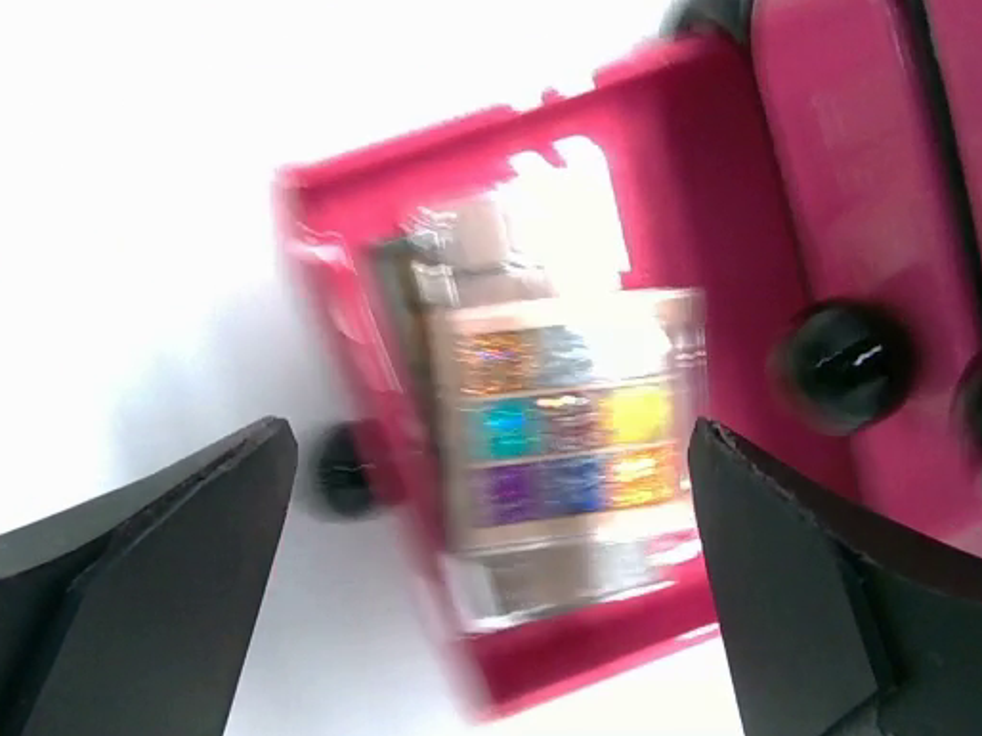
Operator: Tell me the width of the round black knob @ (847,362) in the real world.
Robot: About 2.8 centimeters across.
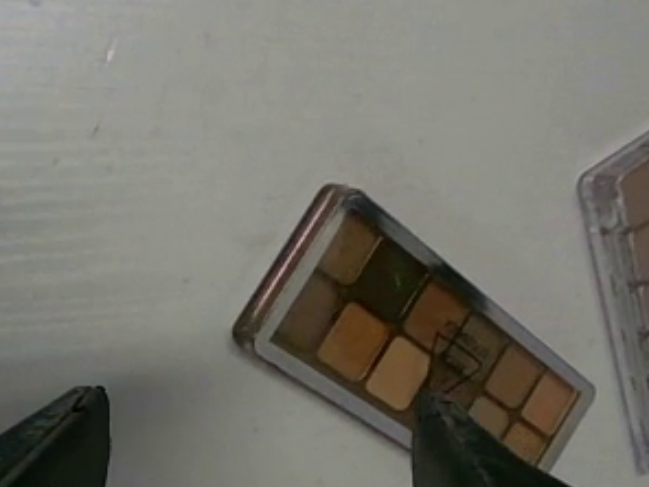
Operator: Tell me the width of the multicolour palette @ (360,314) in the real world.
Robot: About 5.1 centimeters across.
